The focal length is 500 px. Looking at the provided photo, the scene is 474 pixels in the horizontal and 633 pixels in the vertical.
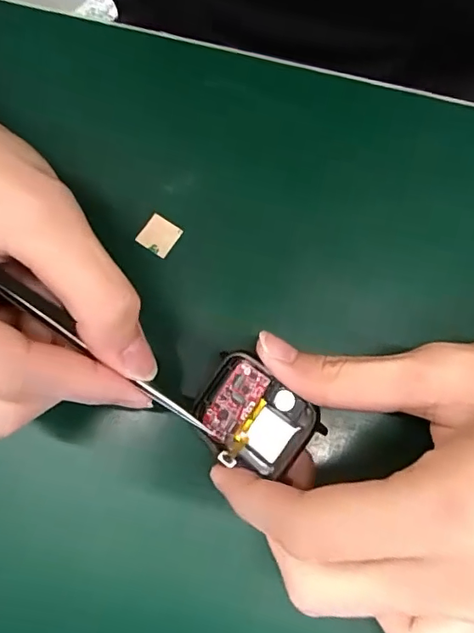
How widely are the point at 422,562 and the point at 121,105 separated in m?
0.231

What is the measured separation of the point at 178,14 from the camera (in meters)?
0.376

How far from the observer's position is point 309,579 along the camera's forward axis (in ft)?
0.507

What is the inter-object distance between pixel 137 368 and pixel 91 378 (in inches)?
0.62

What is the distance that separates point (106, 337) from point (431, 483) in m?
0.105

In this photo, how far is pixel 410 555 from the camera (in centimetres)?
13.3

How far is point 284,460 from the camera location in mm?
183

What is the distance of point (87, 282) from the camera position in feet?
0.527

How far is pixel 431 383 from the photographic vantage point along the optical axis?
6.40 inches

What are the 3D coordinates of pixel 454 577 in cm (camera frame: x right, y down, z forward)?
(5.7, 6.8, 13.2)

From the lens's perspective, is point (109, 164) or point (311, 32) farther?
point (311, 32)

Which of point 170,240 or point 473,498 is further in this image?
point 170,240

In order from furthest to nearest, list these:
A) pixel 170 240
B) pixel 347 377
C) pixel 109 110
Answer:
pixel 109 110 > pixel 170 240 > pixel 347 377

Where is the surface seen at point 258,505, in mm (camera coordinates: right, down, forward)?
(7, 60, 161)

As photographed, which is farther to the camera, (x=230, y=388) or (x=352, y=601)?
(x=230, y=388)

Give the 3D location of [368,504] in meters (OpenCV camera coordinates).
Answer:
(0.036, 0.052, 0.139)

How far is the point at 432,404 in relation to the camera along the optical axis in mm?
162

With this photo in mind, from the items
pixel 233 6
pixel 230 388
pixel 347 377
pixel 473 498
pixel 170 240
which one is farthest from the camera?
pixel 233 6

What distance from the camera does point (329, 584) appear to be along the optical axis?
150 millimetres

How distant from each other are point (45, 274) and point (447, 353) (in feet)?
0.432

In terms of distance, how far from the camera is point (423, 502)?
130 millimetres

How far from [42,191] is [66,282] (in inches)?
1.17

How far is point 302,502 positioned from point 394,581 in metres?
0.032
